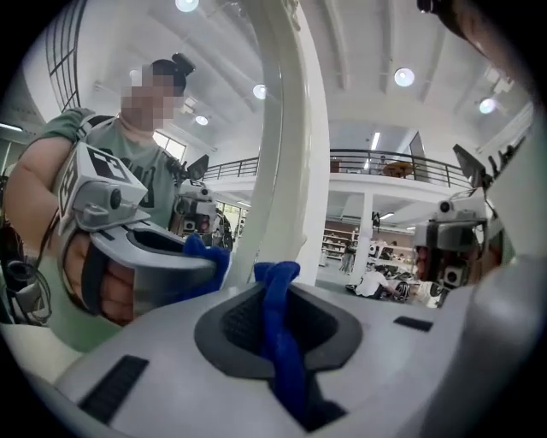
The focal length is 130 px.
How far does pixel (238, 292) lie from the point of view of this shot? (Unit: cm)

8.3 cm

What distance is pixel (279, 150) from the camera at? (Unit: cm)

15.7 cm

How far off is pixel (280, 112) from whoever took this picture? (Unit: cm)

15.4 cm

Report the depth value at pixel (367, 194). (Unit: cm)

303.6 cm

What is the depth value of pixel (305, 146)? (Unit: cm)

15.0 cm

